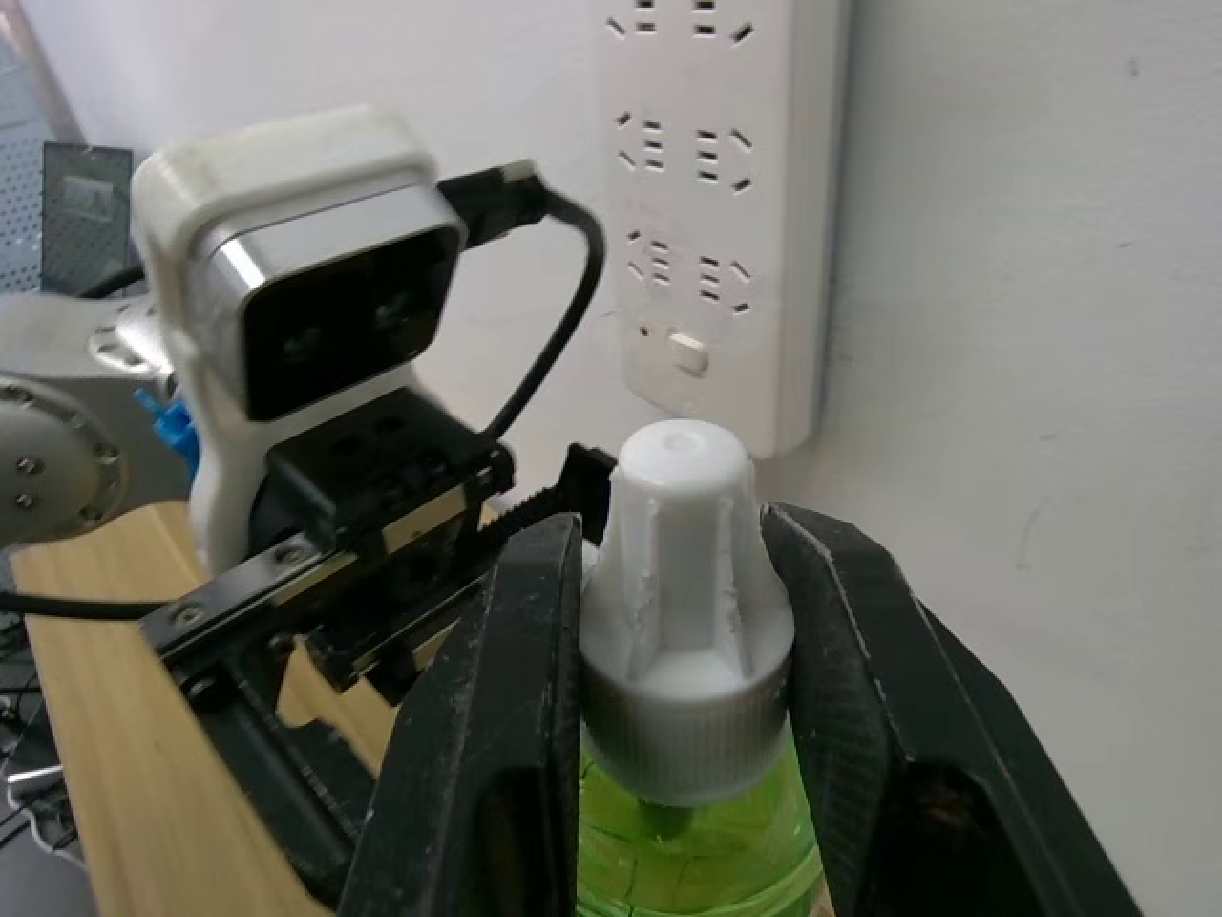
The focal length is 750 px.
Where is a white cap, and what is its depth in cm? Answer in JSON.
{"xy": [684, 606], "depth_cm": 8.1}
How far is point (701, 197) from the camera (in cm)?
24.2
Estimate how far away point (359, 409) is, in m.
0.162
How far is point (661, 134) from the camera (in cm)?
24.0
